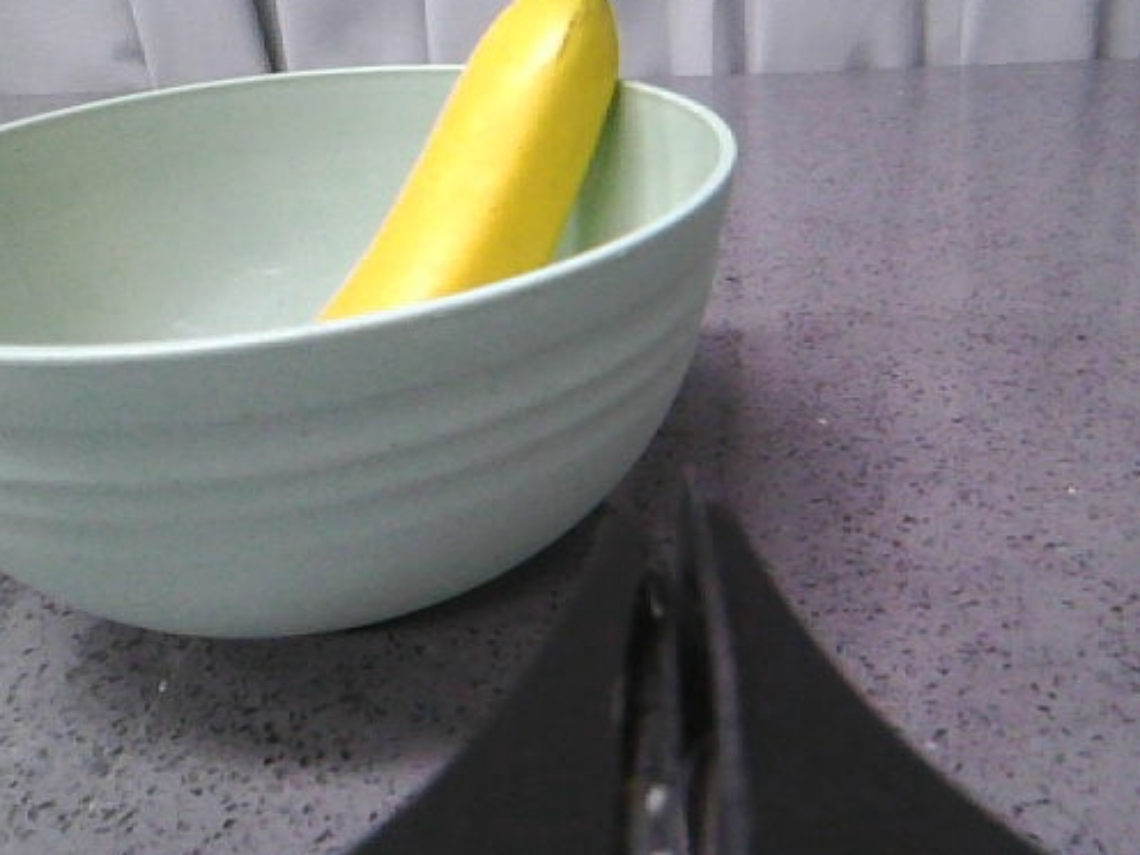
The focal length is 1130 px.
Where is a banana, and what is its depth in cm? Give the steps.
Pixel: (481, 210)
Edges: (433, 132), (569, 211)
Apparent size = √((569 − 433)² + (211 − 132)²) = 157 px
Real size ≈ 4.1 cm
Distance = focal length × real size / apparent size = 1130 × 4.1 / 157 = 29.5 cm
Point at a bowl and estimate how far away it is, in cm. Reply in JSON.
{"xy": [180, 453], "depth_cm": 17.7}
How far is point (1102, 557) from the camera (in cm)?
26.7
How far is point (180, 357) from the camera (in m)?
0.17
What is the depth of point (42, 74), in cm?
78.7
